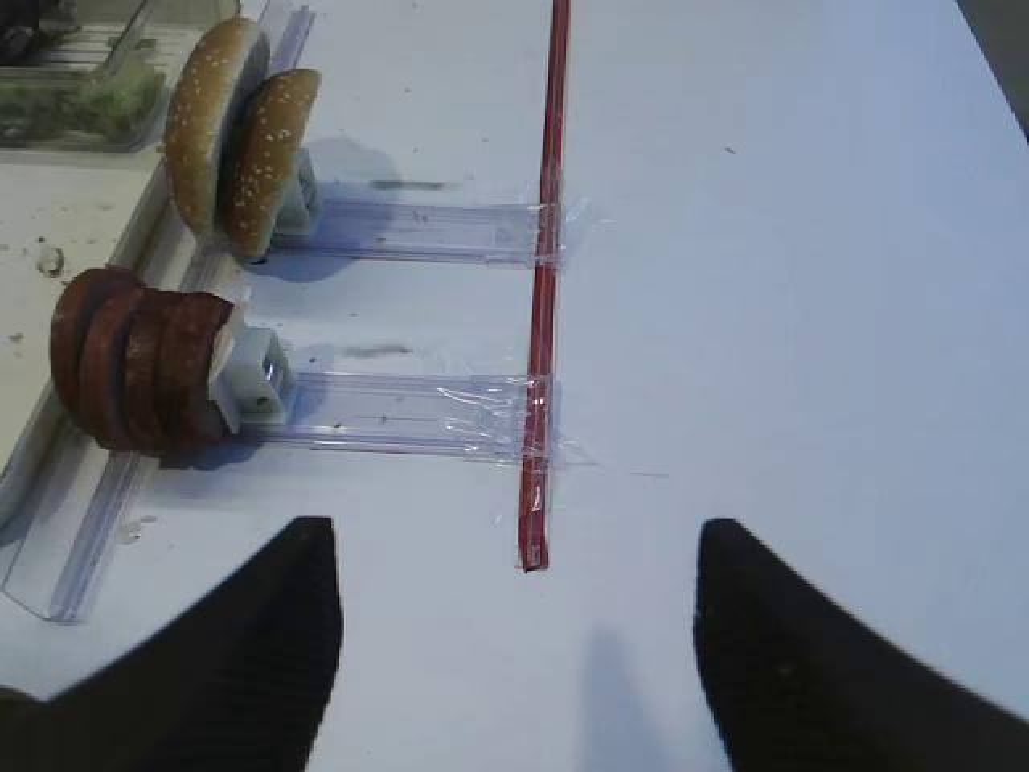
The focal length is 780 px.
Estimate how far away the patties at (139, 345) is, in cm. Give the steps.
Physical size: about 6.4 cm
Opposite edges: (131, 453), (145, 284)
Apparent size = sqrt((145 - 131)^2 + (453 - 284)^2) = 170 px
Depth = focal length * physical size / apparent size = 780 * 6.4 / 170 = 29.4 cm
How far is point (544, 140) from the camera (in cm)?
44.3
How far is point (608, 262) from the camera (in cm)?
38.8
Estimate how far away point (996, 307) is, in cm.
37.2
